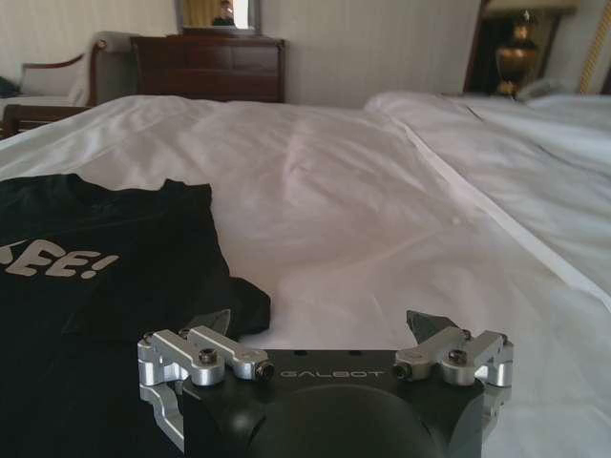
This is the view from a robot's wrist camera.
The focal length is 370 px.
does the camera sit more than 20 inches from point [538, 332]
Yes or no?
No
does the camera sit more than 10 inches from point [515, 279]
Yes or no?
Yes
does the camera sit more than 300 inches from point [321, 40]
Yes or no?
No
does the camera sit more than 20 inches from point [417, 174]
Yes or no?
Yes
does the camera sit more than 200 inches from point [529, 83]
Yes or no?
No
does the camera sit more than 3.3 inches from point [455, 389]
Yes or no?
Yes
